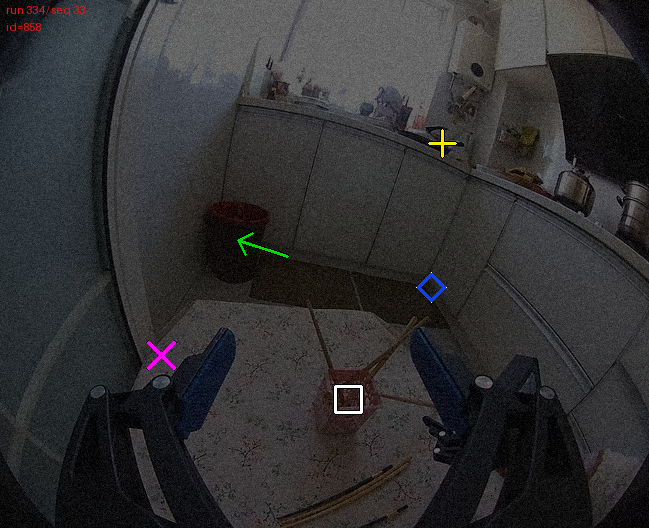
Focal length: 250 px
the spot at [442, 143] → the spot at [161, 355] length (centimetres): 142.6
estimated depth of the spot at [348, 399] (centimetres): 34.8
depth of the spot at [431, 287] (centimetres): 139.9
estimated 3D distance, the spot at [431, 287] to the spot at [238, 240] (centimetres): 110.4
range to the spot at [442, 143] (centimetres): 109.7
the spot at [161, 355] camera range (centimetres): 37.0
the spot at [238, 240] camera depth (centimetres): 93.8
